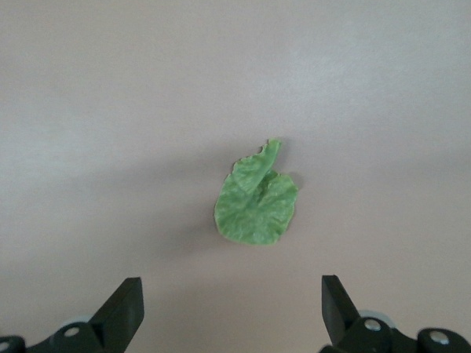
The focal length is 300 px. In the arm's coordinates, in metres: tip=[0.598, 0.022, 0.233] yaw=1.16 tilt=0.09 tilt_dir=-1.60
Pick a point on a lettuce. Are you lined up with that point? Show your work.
Lettuce: at (257, 202)
Going straight down, the gripper lands at: (258, 188)
Gap right in the image ≈ -0.001 m
Gap up in the image ≈ -0.019 m
Image right, in the arm's axes = (cos(yaw), sin(yaw)) = (cos(1.16), sin(1.16)) = (0.399, 0.917)
Image up, in the arm's axes = (-sin(yaw), cos(yaw)) = (-0.917, 0.399)
Move = gap right × image right + gap up × image up = -0.001 × (0.399, 0.917) + (-0.019) × (-0.917, 0.399) = (0.017, -0.008) m
New position = tip + move = (0.598, 0.022) + (0.017, -0.008) = (0.615, 0.014) m
Distance to move = √(0.017² + (-0.008)²) = 0.019 m
Lined up (within 0.02 m)? 0.019 < 0.02, so yes
